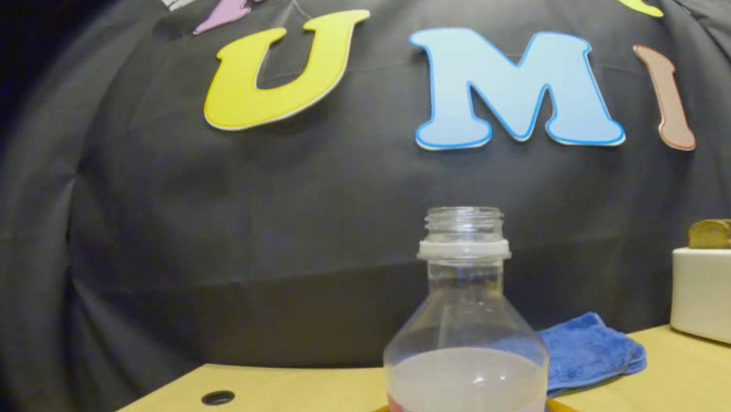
The depth of point 582,254 is 411 millimeters.
Between point 547,264 and point 619,410, the one lying at greater depth is point 547,264.
Point 204,279 lies at roughly 517 millimeters from the camera.
Point 502,337 is at a depth of 85 millimeters.
The depth at point 316,240 is 486 millimeters.
Relative to the camera, point 340,285 sits at a depth of 472 millimeters.
A string stretched from point 340,285 to point 316,240 would measure 86 millimeters.
